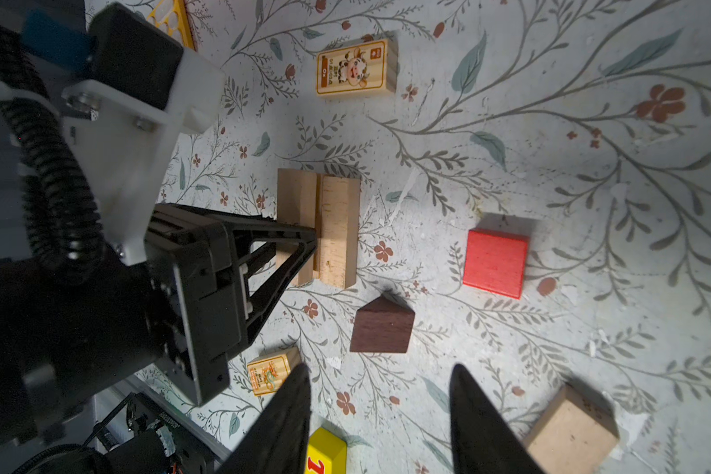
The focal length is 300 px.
Identify whether the red block is left or right of the gripper in the image.
A: right B: left
A: right
Measure how far the yellow cube sits above or below the gripper's centerline in the wrist view.
A: 17.4 cm down B: 17.4 cm up
A: 17.4 cm down
Does the end effector have to travel left to line up with the yellow cube?
A: No B: Yes
B: Yes
What forward distance along the tool axis separates the fingertips from the yellow cube?
A: 7.0 cm B: 3.9 cm C: 2.2 cm
A: 7.0 cm
